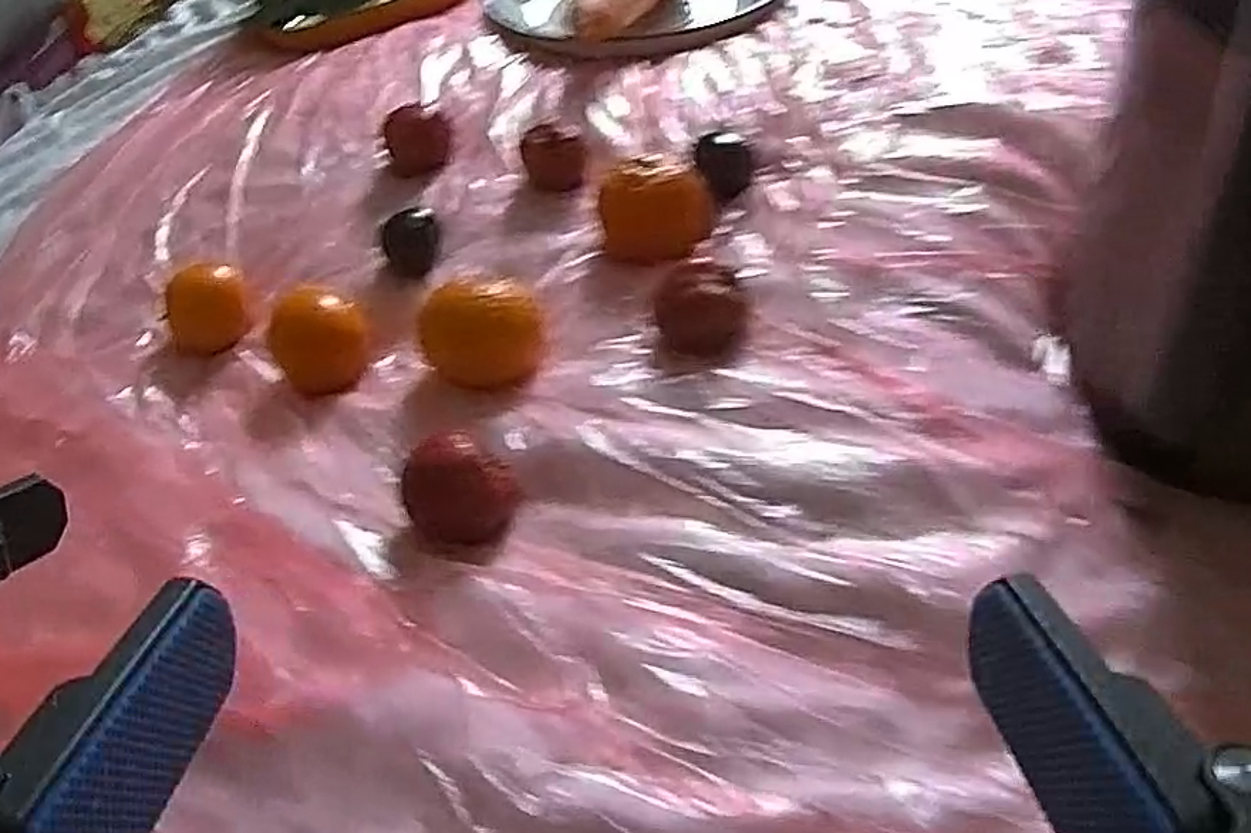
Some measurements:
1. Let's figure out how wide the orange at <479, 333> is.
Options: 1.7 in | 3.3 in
1.7 in
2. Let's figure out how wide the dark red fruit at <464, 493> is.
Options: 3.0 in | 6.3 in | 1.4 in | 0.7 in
1.4 in
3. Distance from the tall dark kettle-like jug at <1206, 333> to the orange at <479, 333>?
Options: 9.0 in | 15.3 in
9.0 in
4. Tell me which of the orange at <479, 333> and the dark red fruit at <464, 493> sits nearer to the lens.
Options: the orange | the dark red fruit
the dark red fruit
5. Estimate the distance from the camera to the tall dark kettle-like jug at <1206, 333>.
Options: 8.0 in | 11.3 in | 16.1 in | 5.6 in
8.0 in
